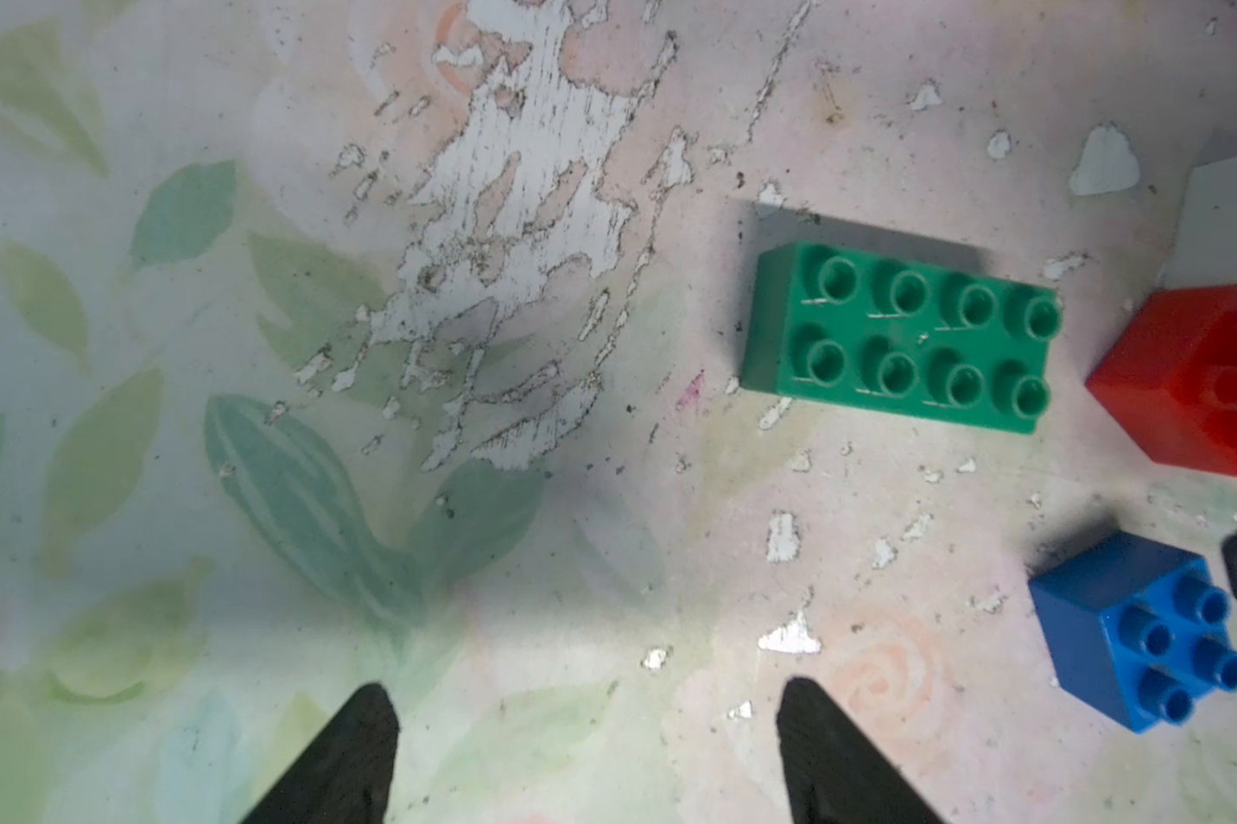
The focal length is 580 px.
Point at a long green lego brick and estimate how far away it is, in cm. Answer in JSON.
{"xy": [889, 334], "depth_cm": 12.5}
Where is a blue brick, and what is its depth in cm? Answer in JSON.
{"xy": [1131, 605], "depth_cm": 13.8}
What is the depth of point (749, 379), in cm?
13.7
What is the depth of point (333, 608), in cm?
13.1
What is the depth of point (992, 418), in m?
0.13
